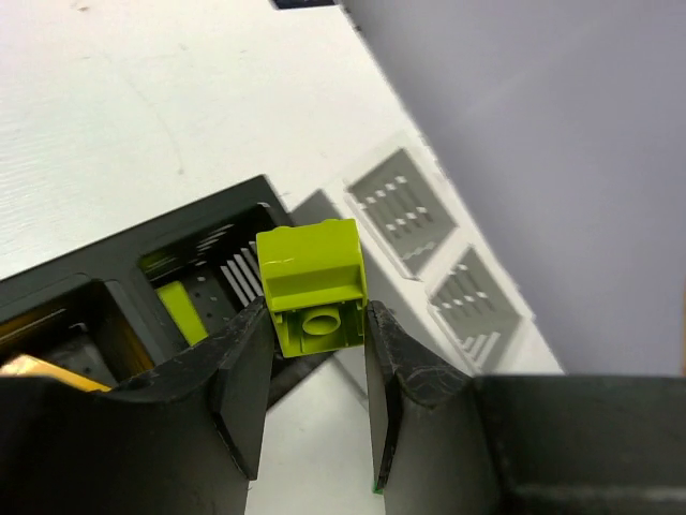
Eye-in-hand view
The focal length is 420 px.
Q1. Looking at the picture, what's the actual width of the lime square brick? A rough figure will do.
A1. That'd be about 3 centimeters.

